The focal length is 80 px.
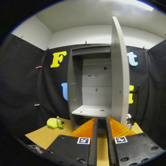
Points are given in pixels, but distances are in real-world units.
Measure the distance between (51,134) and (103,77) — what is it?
2.886 ft

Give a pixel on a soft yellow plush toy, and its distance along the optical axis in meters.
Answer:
[52, 123], 0.665 meters

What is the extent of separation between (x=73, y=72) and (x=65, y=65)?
1.439 feet

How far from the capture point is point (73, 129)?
0.55m

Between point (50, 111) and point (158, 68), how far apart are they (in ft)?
5.48

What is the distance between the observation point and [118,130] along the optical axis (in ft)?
0.26

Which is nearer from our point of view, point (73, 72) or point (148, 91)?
point (73, 72)

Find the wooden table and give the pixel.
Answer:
(43, 137)

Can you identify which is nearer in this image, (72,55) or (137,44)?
(72,55)

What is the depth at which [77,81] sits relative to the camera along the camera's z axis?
0.70m

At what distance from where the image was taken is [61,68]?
1003 millimetres

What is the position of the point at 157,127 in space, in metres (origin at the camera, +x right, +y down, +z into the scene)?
(0.883, 0.674, 0.409)

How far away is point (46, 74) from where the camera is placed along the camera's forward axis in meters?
1.03

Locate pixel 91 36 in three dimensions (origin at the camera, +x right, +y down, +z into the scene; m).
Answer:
(0.095, -0.901, 1.046)

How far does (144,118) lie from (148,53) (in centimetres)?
119.8

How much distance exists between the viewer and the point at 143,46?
0.82 m

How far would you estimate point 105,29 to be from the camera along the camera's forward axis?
3.324 feet

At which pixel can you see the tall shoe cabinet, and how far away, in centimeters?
[77,87], 69.4 centimeters

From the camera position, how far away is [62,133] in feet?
1.94

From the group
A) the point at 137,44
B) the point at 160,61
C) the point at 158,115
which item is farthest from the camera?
the point at 137,44
